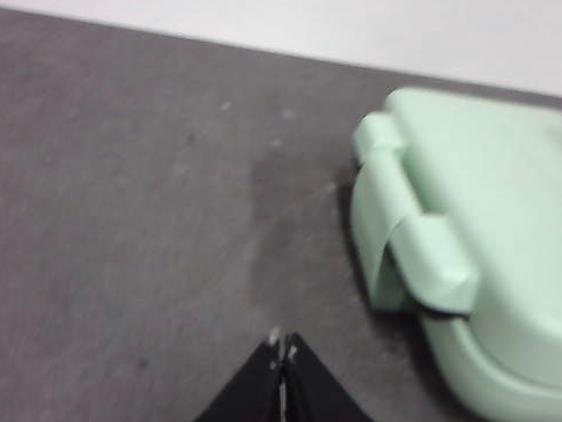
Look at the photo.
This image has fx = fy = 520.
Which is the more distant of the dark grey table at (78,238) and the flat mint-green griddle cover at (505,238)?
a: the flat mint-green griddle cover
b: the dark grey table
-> b
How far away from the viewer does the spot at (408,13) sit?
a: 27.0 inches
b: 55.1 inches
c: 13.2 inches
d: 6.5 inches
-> a
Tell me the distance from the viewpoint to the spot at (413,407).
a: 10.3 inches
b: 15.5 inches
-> a
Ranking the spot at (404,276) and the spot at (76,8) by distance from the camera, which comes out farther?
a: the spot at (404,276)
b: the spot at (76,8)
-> b
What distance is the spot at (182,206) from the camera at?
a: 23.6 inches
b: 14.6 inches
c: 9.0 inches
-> b
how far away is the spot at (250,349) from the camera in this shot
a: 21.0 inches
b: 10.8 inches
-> b
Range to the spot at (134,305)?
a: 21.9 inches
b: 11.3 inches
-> b
